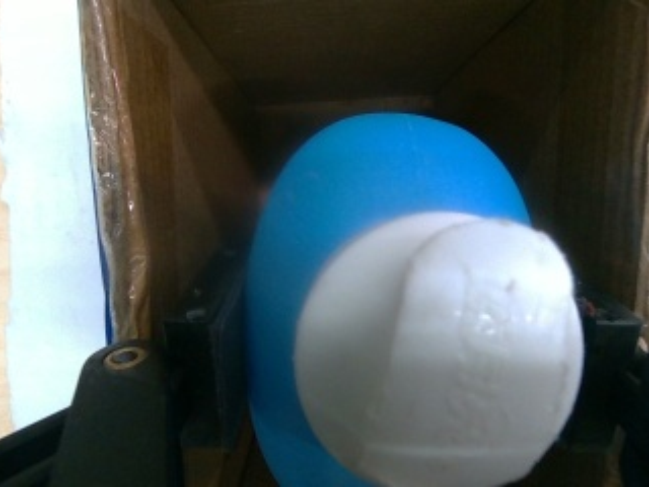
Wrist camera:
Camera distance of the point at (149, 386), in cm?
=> 6.2 centimetres
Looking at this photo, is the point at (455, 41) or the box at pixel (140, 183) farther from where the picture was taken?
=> the point at (455, 41)
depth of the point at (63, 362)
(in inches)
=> 10.1 inches
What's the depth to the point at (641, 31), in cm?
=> 7.7 centimetres
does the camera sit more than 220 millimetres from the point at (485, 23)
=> no
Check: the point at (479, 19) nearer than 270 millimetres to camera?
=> yes
